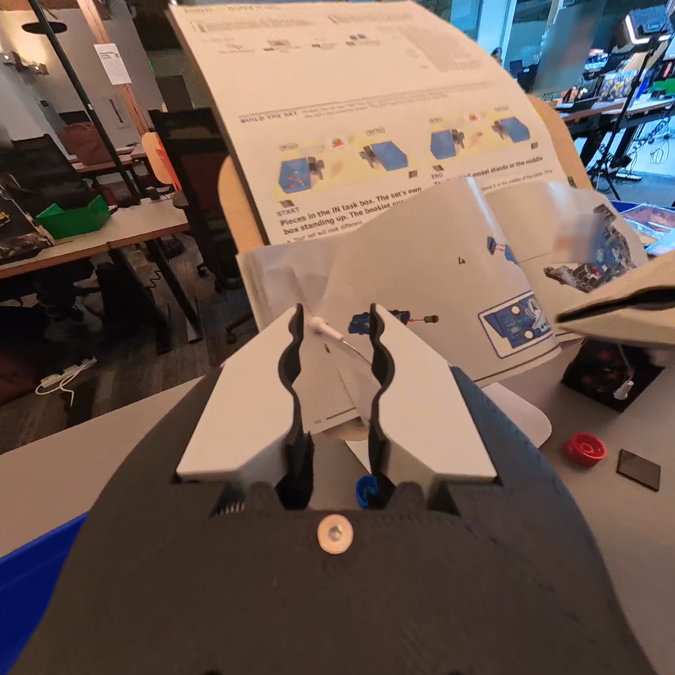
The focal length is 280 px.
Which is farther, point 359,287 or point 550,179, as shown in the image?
point 550,179

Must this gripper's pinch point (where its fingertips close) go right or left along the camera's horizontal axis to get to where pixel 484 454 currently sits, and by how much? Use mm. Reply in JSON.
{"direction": "right", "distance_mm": 34}

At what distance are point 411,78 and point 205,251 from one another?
115.5cm

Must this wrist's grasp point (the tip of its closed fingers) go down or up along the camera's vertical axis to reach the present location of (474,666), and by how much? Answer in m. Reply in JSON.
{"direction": "down", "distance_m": 0.058}

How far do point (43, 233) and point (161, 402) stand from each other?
137.1 centimetres

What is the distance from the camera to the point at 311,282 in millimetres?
190

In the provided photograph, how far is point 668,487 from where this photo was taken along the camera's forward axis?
29.2cm

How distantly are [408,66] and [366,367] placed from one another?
28.5 cm

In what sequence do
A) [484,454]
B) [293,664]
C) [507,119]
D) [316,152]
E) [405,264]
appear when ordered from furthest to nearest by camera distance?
[507,119] > [316,152] > [405,264] > [484,454] > [293,664]

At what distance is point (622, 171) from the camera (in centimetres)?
297.5

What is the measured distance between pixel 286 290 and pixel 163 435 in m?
0.127

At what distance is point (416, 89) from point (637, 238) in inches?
9.34

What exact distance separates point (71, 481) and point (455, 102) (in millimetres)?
604

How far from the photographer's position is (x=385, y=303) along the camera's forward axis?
18.8 cm

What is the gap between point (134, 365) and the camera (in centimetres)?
163.2

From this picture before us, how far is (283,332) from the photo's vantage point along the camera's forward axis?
0.363 ft

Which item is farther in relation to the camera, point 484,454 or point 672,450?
point 672,450

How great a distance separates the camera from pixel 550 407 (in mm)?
372

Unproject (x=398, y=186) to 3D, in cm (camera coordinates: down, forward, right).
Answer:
(-12.0, 22.4, 4.8)

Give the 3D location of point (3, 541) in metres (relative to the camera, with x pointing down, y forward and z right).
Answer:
(0.228, 0.317, -0.374)

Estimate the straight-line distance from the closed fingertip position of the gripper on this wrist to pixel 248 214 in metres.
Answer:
0.105

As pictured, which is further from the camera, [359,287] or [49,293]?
[49,293]

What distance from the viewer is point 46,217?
1.242 m

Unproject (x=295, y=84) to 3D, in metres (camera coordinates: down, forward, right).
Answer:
(-0.206, 0.230, -0.034)

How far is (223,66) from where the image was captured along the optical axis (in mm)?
227

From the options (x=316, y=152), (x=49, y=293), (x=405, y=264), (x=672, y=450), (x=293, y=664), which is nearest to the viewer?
(x=293, y=664)

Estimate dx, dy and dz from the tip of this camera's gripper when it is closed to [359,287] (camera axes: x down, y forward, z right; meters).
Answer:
(-0.018, 0.040, 0.014)
